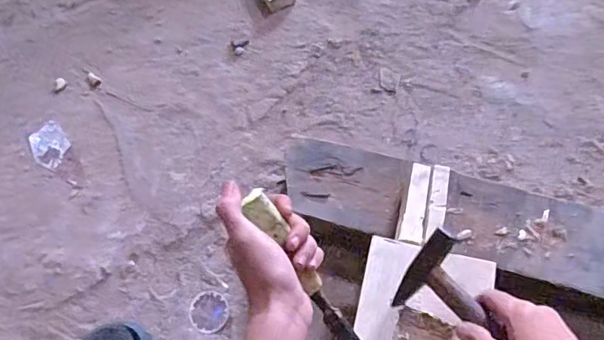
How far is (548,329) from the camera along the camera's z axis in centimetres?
39.1

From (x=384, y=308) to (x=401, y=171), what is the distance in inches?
7.50

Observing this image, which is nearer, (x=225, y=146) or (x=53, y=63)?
(x=225, y=146)

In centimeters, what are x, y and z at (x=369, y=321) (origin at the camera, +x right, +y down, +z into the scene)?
(7.1, 15.9, 52.9)

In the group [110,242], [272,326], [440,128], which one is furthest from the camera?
[440,128]

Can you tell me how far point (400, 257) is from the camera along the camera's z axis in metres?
0.55

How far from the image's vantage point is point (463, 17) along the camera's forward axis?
84.8 cm

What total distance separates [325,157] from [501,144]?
283mm

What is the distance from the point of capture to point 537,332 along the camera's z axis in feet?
1.27

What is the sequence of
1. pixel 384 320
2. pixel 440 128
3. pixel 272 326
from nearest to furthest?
1. pixel 272 326
2. pixel 384 320
3. pixel 440 128

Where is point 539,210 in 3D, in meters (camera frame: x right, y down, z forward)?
(0.295, 0.050, 0.624)

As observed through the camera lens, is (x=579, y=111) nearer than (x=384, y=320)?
No

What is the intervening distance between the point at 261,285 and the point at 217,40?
55.8 centimetres

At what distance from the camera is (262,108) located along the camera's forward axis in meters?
0.80

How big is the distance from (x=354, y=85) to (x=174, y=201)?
0.34 metres

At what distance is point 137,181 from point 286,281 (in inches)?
16.27

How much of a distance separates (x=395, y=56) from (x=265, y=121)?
24.4cm

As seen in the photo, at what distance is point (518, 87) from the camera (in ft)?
2.58

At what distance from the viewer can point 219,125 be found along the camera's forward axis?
0.78 metres

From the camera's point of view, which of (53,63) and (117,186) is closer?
(117,186)

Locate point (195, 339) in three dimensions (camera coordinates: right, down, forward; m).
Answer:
(-0.138, 0.221, 0.654)

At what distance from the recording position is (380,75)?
0.82 metres

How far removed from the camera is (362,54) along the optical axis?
0.84m
